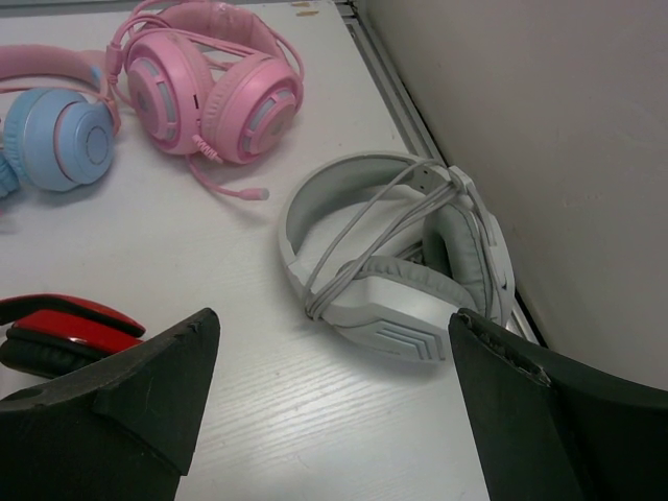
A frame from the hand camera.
Prompt: Which object has the greater depth, the point at (594, 387) or the point at (308, 286)?
Response: the point at (308, 286)

Prompt: The point at (281, 400) closer than the point at (484, 125)? (Y/N)
Response: Y

Prompt: In this picture, how far from the camera is the point at (114, 406)? Measure in cm.
Response: roughly 7.9 centimeters

Prompt: How far is the point at (1, 124) from me, looking through this camera? Measure in cm.
Response: roughly 38.3 centimeters

Prompt: please estimate depth for the point at (236, 217)
Measure in cm.
Response: roughly 39.1 centimeters

Prompt: Please determine how far apart the point at (594, 387) and the point at (308, 286) are. Measure in cm.
Response: roughly 24.5 centimeters

